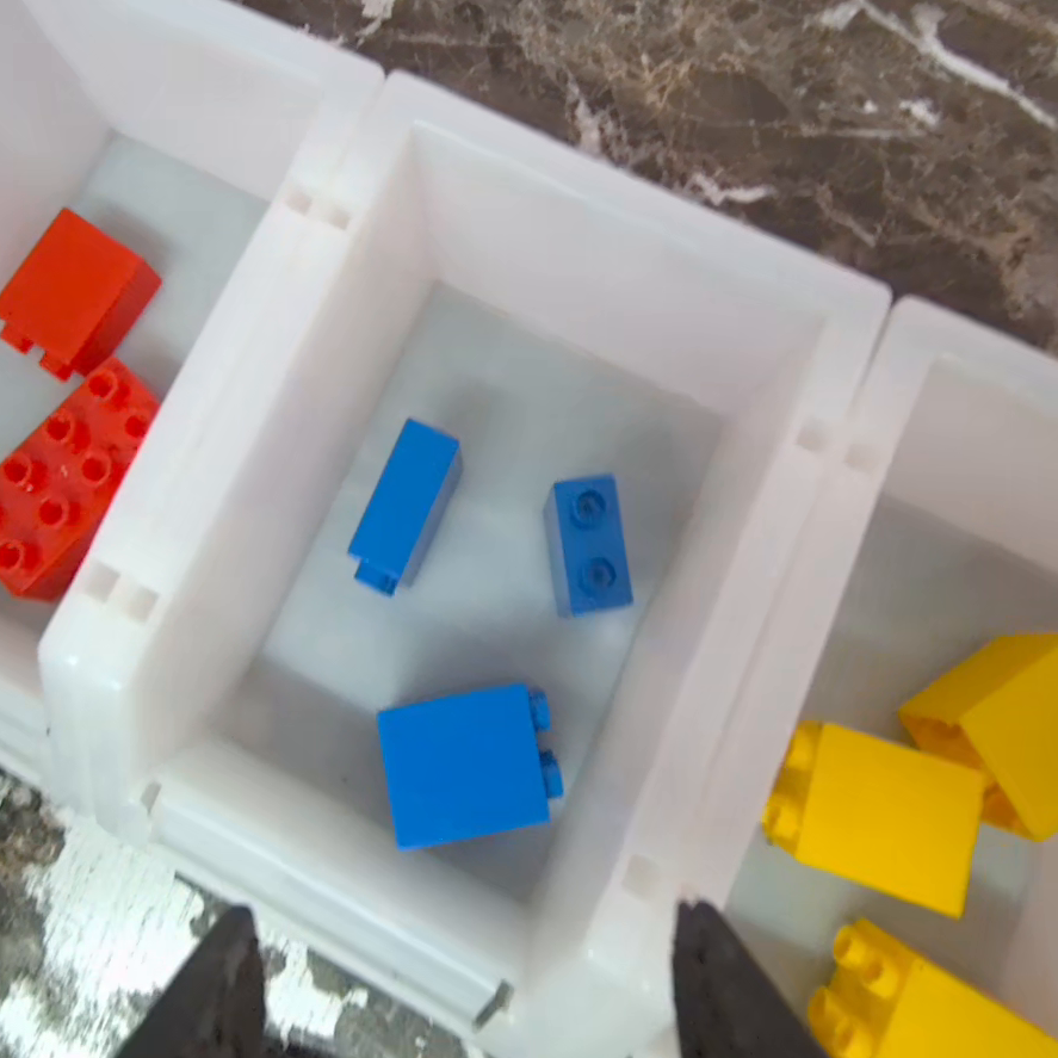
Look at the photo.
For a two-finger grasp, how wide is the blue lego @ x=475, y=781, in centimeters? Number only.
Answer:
4.0
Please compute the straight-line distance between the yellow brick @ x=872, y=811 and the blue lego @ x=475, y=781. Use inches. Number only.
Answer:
3.7
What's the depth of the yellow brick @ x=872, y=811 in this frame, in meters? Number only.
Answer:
0.192
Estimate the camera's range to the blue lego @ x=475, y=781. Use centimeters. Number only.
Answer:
19.9
